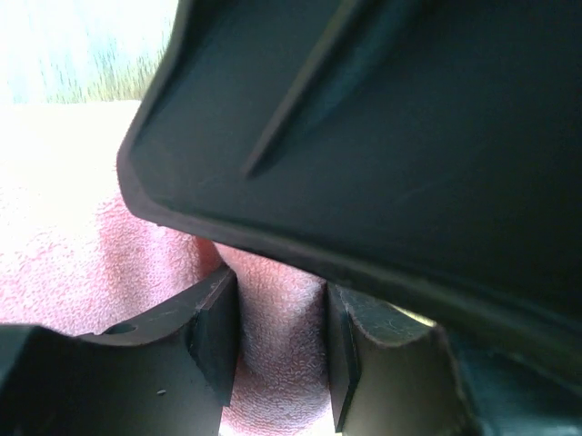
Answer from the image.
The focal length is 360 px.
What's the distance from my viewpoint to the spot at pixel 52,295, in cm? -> Its depth is about 11 cm.
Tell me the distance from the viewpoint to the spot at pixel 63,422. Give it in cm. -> About 4 cm.
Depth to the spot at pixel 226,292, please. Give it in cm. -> Depth: 11 cm.
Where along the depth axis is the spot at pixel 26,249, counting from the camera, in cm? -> Close to 10 cm.
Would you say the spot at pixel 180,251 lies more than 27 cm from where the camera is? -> No
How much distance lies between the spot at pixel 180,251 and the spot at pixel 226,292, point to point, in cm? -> They're about 3 cm apart.
